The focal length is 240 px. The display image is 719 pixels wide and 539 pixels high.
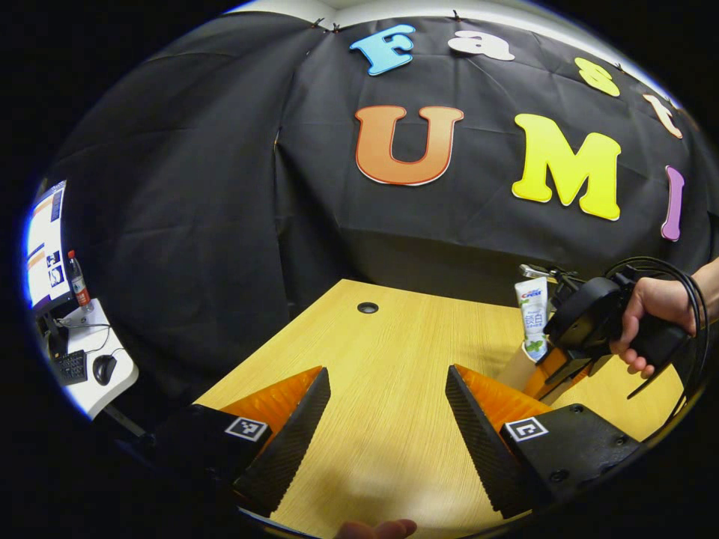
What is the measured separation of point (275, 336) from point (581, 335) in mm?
496

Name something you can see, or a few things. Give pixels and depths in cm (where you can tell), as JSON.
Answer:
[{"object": "white side table", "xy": [103, 359]}, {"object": "toothpaste", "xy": [534, 317]}, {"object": "wooden desk", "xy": [380, 337], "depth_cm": 47.4}, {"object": "monitor", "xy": [45, 246]}, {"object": "bottle", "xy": [77, 281]}]

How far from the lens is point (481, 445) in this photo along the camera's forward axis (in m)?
0.07

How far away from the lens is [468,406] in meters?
0.09

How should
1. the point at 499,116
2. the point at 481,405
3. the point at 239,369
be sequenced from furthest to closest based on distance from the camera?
the point at 499,116 → the point at 239,369 → the point at 481,405

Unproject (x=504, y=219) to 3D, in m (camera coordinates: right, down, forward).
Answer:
(0.369, -0.151, 0.524)

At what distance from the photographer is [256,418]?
0.276 feet

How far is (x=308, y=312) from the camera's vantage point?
55.2 cm

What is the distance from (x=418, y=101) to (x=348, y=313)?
697 mm

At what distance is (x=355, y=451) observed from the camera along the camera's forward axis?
0.732 ft

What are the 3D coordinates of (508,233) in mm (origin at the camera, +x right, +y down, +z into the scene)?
(384, -112, 529)

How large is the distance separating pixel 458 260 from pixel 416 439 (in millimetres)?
506

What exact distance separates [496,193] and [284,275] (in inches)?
27.76

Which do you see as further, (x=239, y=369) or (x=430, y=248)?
(x=430, y=248)

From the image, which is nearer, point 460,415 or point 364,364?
point 460,415

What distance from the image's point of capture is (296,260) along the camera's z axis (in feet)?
2.52

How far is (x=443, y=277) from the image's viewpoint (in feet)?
2.10

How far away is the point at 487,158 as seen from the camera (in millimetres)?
497
